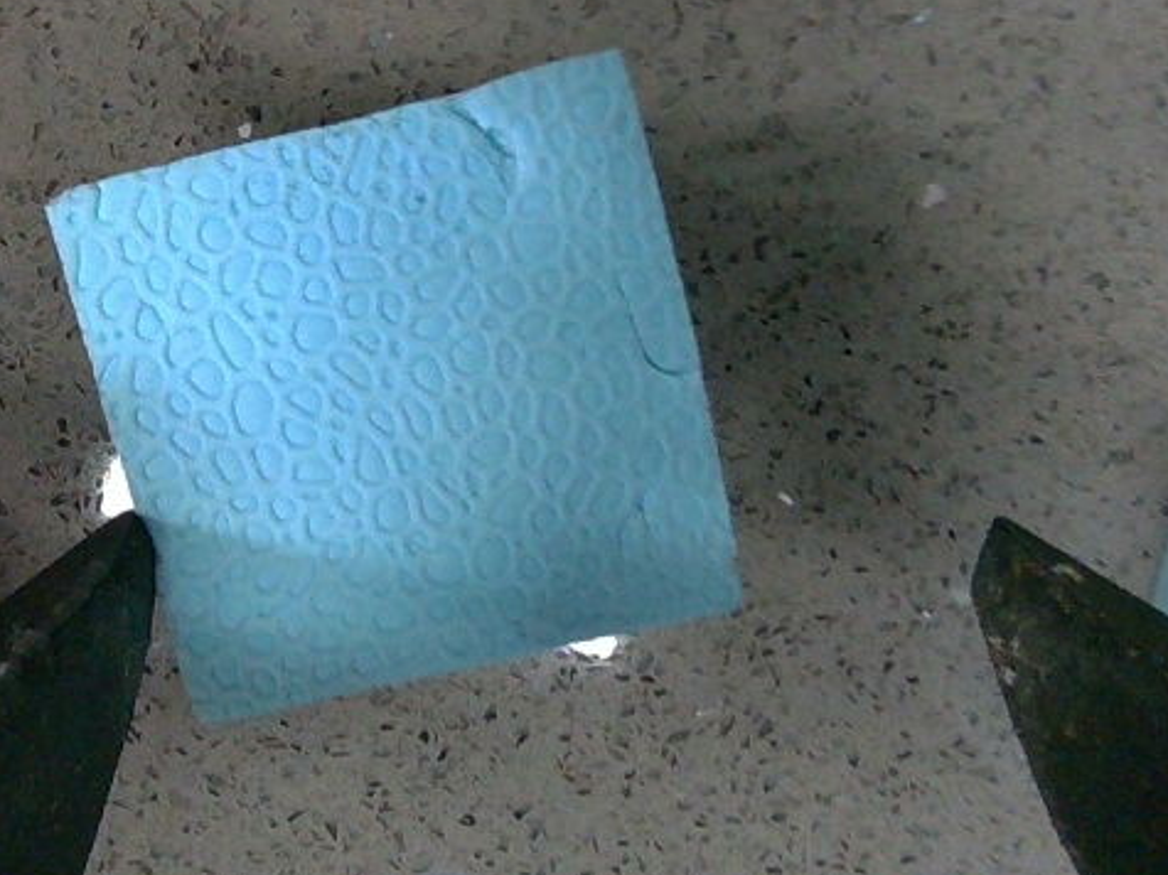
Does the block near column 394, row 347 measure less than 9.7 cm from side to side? Yep
